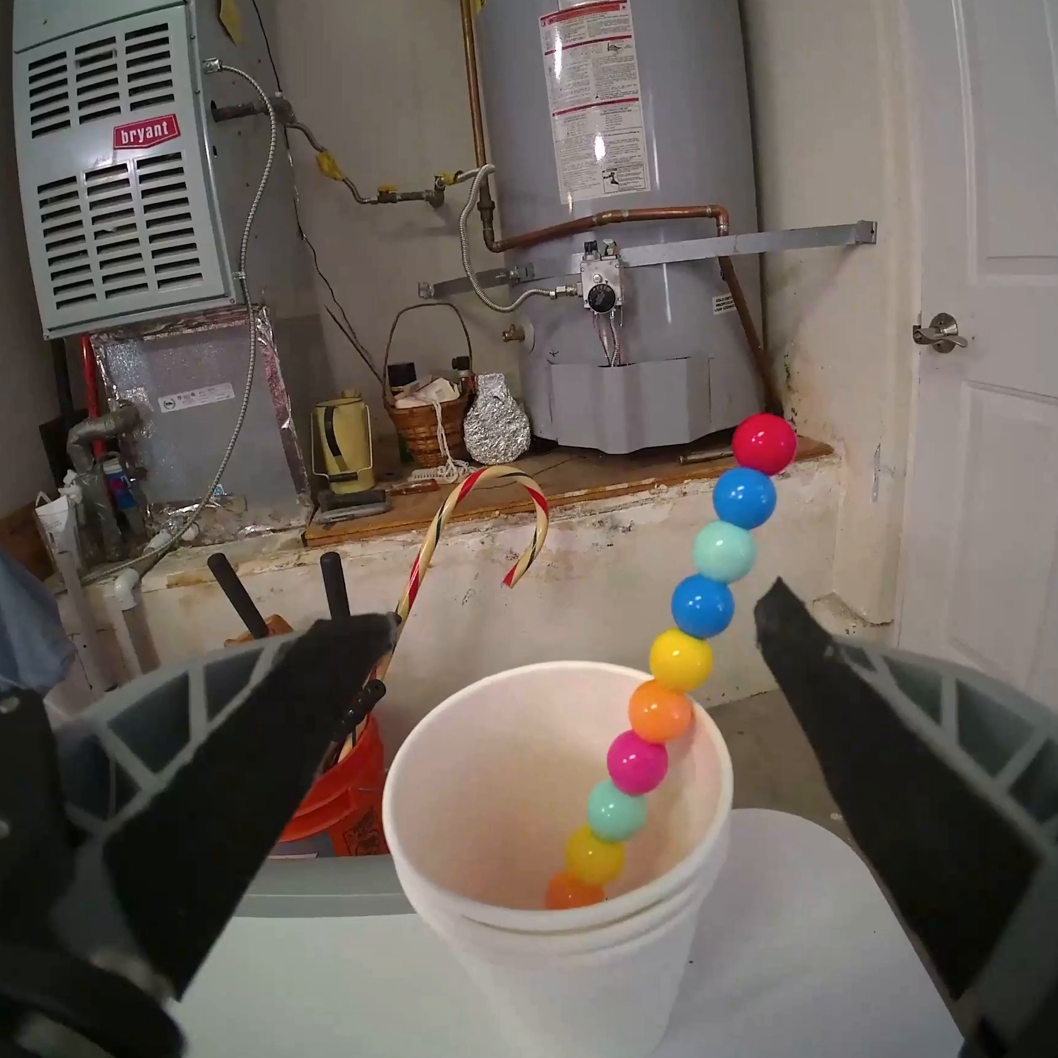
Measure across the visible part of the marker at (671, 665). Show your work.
Physical span ≈ 1.7 cm
Opposite edges: (650, 657), (705, 680)
Span in the image = √((705 − 650)² + (680 − 657)²) = 60 px
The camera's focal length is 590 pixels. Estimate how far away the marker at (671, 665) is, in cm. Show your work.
Depth = focal length × physical span ÷ span in the image = 590 × 1.7 ÷ 60 = 16.7 cm
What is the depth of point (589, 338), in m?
1.23
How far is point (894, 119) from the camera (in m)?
0.96
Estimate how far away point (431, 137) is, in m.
1.59
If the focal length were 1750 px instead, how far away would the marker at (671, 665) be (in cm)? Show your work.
Depth = focal length × physical span ÷ span in the image = 1750 × 1.7 ÷ 60 = 49.6 cm
